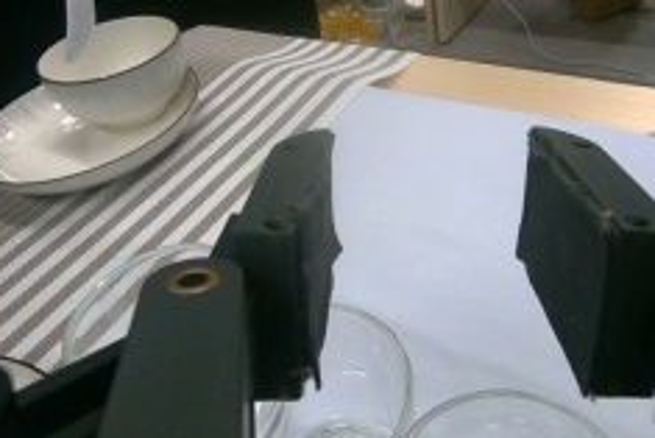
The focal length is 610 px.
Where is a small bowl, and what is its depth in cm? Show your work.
Pixel: (115, 85)
Edge pixels: (56, 102), (179, 49)
Apparent size = sqrt((179 - 56)^2 + (102 - 49)^2) = 134 px
Physical size: about 10.1 cm
Distance from the camera = focal length * physical size / apparent size = 610 * 10.1 / 134 = 46.0 cm
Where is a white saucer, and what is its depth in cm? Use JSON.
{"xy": [43, 154], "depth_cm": 49.8}
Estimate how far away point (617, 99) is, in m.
0.493
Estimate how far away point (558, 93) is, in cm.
51.2
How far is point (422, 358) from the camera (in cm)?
30.0
